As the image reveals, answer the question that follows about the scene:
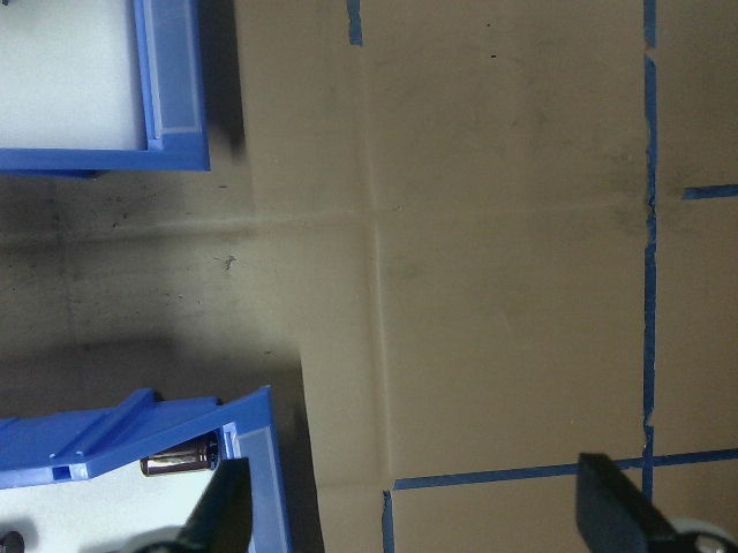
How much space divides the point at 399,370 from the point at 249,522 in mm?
318

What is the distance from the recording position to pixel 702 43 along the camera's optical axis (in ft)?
1.421

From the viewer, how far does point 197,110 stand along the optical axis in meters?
0.375

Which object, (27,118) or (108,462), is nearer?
(108,462)

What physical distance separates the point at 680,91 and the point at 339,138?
0.284 metres

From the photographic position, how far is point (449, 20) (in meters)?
0.422

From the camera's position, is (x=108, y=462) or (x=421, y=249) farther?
(x=421, y=249)

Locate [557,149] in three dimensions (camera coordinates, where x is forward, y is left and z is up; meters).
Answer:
(0.439, -0.152, 0.104)

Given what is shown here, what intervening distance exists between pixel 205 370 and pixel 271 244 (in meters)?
0.121

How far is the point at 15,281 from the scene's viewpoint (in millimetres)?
433

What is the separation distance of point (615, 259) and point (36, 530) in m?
0.531

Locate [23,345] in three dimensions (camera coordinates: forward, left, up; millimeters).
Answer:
(440, 290, -58)

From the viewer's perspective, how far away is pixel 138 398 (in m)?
0.428

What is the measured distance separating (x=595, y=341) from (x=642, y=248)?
8.9 centimetres

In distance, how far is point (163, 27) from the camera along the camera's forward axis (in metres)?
0.361

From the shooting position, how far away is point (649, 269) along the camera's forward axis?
0.456 m

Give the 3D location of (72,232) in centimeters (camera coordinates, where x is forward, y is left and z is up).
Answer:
(43.0, 24.4, 3.5)

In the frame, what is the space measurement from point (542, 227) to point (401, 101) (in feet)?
0.512

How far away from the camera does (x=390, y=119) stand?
1.411ft

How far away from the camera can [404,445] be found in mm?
467

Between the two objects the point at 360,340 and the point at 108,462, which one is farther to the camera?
the point at 360,340
